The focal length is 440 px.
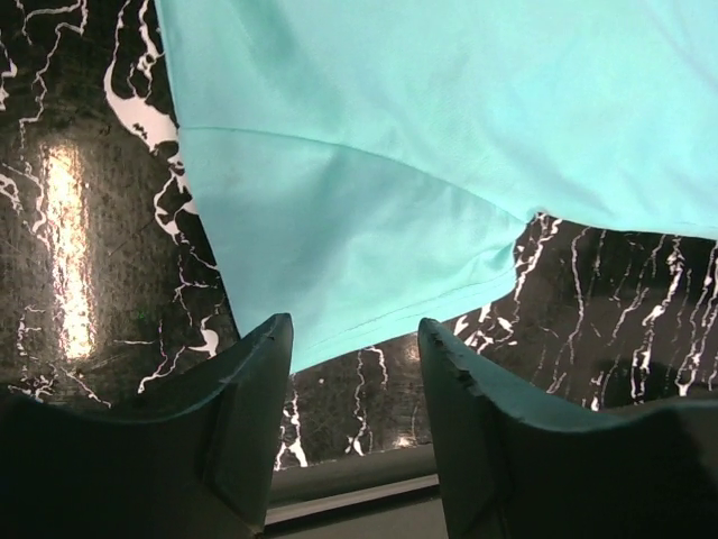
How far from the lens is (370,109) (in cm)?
19.8

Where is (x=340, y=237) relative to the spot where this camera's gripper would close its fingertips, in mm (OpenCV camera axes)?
(-8, -36, 59)

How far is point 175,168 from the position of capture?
0.182m

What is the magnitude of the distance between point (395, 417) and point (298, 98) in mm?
181

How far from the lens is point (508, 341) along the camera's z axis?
0.910ft

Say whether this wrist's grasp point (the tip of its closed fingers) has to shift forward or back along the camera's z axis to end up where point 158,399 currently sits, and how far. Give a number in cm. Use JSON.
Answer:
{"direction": "back", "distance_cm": 7.3}

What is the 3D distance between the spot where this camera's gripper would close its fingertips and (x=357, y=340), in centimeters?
8.1

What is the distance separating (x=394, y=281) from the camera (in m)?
0.229

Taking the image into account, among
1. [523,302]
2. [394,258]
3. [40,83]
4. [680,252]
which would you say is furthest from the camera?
[680,252]

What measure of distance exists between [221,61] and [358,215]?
8.6cm

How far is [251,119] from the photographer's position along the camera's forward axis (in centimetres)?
18.1

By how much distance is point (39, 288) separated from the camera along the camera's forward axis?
0.571ft

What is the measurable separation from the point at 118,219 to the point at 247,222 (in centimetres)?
5.2

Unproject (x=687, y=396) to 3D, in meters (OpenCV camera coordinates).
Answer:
(0.280, 0.106, 0.371)

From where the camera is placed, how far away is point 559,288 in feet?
0.926

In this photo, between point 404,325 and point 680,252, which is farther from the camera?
point 680,252

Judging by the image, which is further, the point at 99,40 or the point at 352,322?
the point at 352,322

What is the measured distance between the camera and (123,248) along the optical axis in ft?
0.597

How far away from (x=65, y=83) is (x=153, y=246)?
67mm

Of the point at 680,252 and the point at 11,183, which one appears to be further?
the point at 680,252

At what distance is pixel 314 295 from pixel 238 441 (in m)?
0.122

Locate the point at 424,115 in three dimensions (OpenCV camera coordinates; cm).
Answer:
(3.1, -7.6, 20.9)

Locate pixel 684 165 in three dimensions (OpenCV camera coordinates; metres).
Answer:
(0.216, -0.072, 0.289)

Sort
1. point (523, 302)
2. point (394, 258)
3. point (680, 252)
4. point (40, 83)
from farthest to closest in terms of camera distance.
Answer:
point (680, 252), point (523, 302), point (394, 258), point (40, 83)

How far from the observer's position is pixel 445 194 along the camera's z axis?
0.732 ft

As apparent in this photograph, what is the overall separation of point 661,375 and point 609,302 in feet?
0.340

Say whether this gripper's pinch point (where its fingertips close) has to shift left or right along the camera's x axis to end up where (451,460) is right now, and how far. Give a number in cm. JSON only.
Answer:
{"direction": "right", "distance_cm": 2.3}
